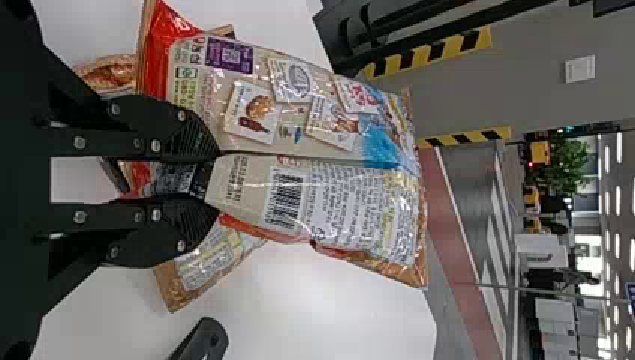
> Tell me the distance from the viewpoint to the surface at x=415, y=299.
82.0 centimeters
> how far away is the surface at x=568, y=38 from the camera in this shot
163.9 centimeters
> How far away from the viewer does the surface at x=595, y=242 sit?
666.6 centimeters
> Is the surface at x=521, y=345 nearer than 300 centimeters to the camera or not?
Nope
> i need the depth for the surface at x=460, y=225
406.7 centimeters
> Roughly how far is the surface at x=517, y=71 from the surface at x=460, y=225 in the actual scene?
261.1 centimeters
